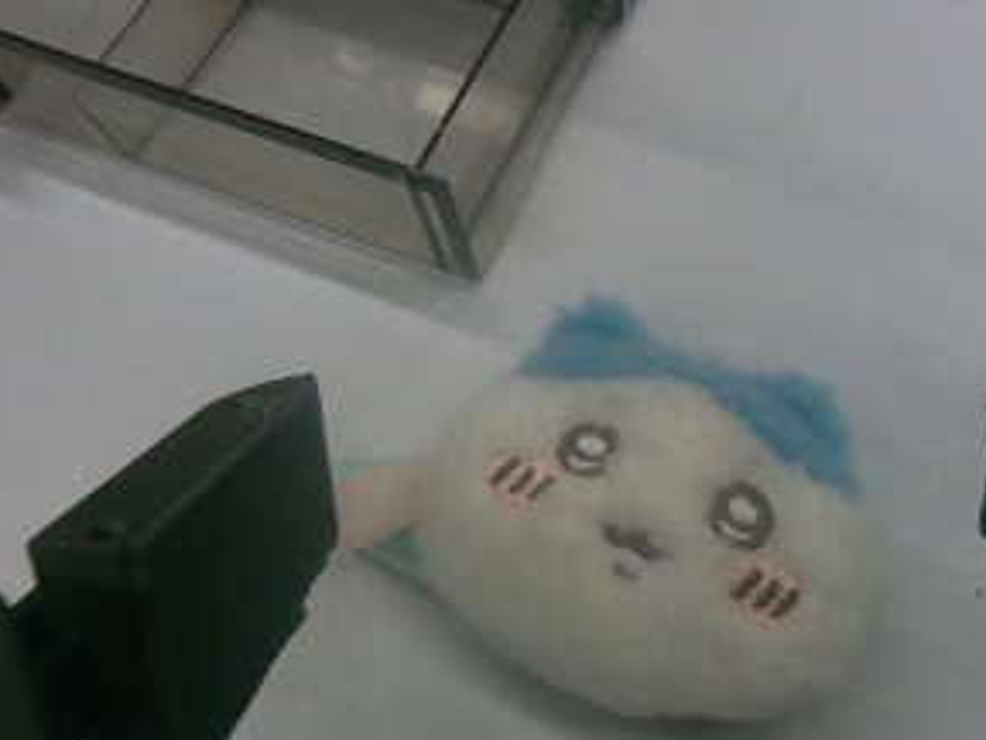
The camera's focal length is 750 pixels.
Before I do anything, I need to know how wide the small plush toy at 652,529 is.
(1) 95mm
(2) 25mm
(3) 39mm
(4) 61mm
(4)
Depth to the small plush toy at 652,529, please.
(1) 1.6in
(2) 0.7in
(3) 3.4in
(3)
